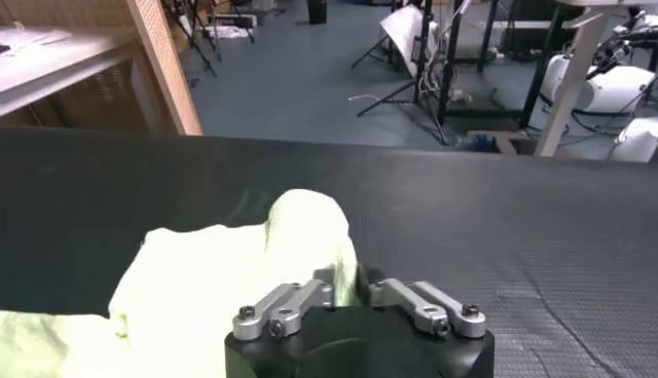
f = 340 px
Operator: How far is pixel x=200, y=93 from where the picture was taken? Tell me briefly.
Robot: It's about 2.65 meters away.
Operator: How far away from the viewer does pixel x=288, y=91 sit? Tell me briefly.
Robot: Depth: 2.62 meters.
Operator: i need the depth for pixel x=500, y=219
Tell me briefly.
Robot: Approximately 0.26 meters.
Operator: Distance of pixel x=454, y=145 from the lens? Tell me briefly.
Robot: The depth is 1.85 meters.
